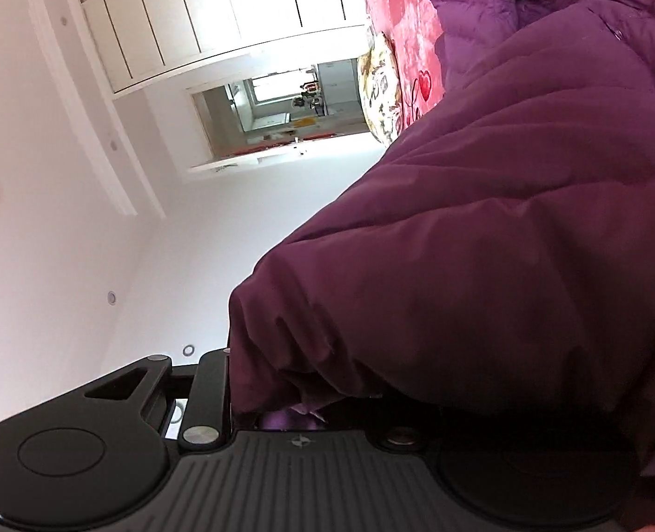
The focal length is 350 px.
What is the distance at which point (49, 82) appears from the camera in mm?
1513

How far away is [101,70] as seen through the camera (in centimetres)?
184.8

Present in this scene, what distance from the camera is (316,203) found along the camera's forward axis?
2736 mm

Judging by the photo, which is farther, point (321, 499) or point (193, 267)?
point (193, 267)

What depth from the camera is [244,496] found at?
0.147 feet

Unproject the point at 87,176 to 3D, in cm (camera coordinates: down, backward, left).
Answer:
(-65.7, -201.3, 175.2)

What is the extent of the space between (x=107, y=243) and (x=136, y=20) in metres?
1.671

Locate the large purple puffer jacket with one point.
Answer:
[486,246]

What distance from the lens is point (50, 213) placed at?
5.504ft

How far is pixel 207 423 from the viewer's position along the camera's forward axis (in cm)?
6.3

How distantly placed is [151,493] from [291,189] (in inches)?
117.72

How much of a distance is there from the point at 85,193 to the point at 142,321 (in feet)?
3.409

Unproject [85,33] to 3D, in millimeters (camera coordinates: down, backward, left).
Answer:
(-1701, -1589, 1739)

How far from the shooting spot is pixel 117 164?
232.3cm

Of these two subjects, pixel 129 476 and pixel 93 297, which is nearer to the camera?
pixel 129 476

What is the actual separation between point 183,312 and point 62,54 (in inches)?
84.25

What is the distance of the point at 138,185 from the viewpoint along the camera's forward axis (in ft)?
8.458
